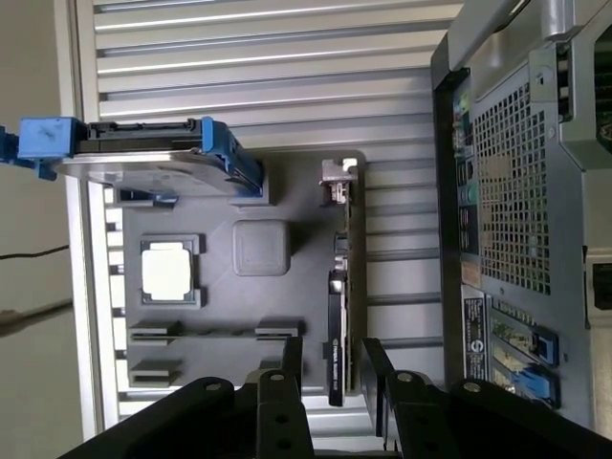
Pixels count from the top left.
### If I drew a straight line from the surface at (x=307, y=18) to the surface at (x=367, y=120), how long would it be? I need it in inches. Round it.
4

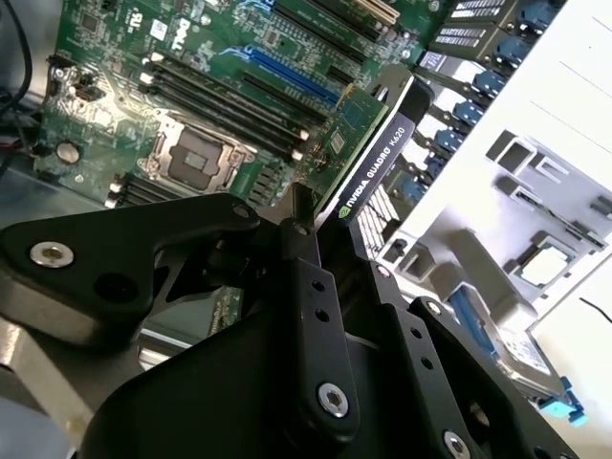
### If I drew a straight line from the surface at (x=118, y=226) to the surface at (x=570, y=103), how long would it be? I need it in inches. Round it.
17

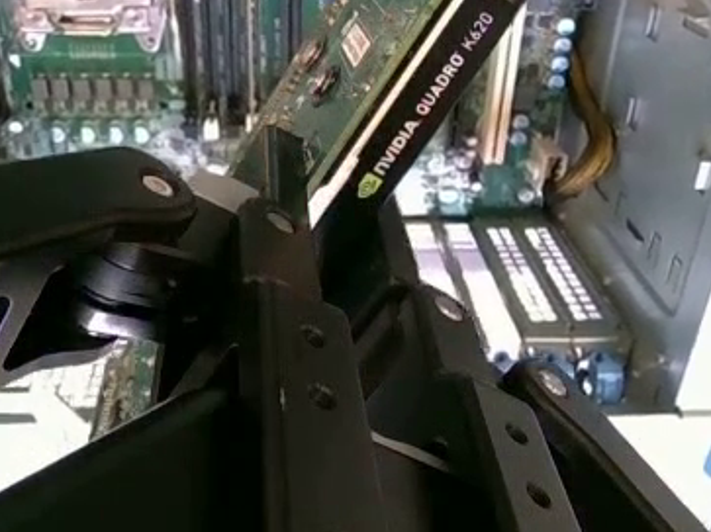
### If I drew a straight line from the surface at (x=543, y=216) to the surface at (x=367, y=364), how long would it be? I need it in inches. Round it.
13

